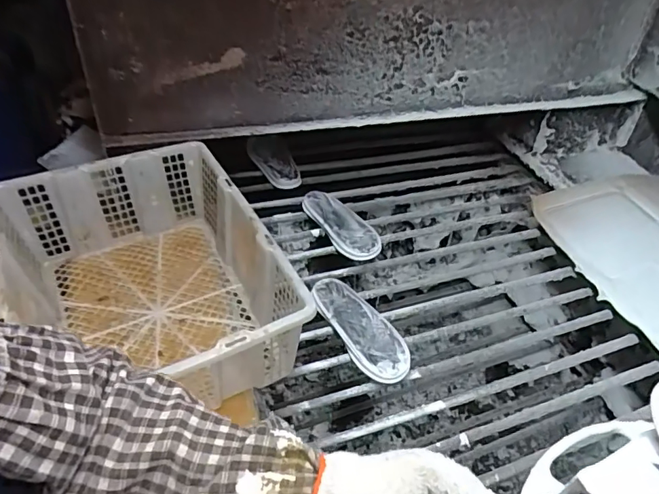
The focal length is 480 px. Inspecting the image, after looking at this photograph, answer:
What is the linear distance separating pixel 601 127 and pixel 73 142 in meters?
1.384

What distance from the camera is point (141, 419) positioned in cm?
36.7

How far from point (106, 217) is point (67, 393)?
66.5 cm

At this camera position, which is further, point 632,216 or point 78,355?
point 632,216

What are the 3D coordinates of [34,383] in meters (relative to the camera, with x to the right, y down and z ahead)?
(-0.181, 0.084, 0.307)

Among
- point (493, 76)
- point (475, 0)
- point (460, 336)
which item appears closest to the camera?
point (475, 0)

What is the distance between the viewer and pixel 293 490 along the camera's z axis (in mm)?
335

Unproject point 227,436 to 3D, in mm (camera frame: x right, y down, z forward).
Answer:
(-77, 143, 368)

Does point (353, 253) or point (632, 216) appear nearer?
point (353, 253)

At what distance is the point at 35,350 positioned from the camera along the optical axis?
0.319 meters

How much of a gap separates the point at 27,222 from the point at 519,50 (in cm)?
105.0

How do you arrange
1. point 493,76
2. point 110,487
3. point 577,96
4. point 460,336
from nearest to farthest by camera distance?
point 110,487 < point 493,76 < point 577,96 < point 460,336

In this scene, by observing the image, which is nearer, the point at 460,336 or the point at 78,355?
the point at 78,355

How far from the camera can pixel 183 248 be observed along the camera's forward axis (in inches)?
37.48

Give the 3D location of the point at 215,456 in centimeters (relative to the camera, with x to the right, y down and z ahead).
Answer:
(-8.2, 15.2, 35.5)

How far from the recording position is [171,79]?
902 mm

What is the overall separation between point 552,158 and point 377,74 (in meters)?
0.604

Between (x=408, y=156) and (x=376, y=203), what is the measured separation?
0.879ft

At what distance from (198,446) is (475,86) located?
1.017 metres

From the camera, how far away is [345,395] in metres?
0.795

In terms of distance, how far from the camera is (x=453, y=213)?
49.62 inches

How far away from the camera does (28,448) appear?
0.989 feet

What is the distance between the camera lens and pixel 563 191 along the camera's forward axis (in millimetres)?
1231
